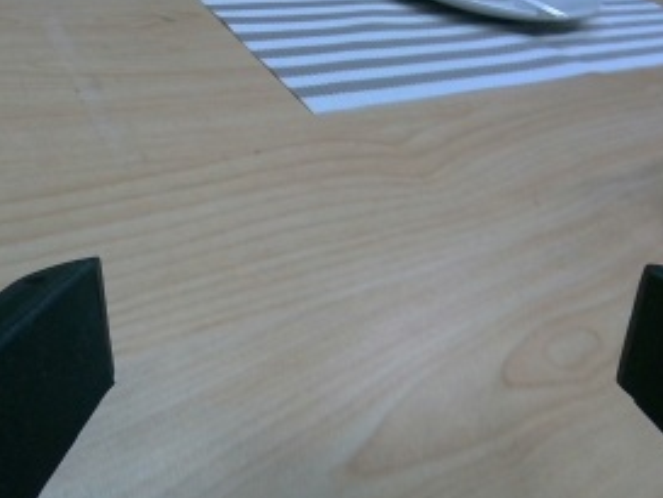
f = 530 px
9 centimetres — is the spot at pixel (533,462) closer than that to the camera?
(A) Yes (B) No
(B) No
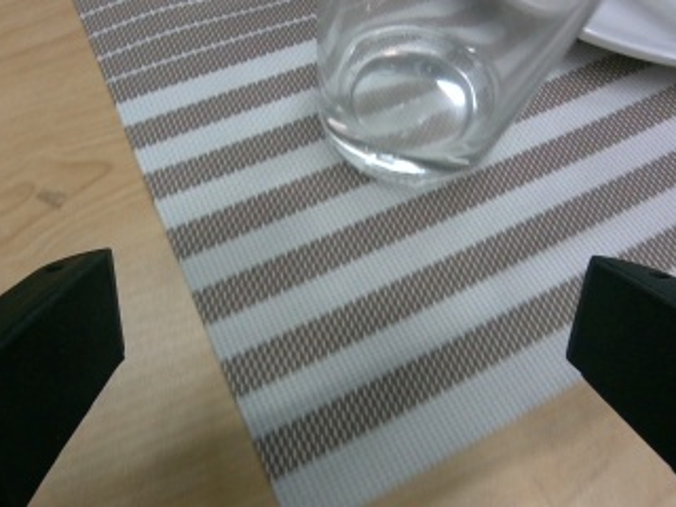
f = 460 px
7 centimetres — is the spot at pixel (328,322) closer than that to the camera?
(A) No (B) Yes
(A) No
